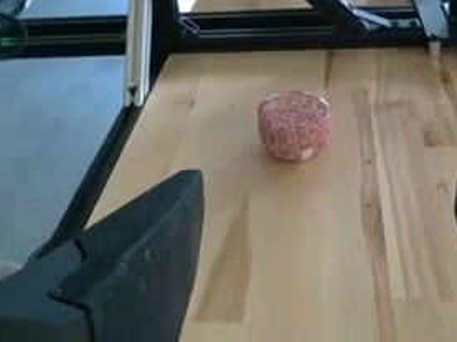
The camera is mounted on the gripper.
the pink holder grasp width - 0.060 m.
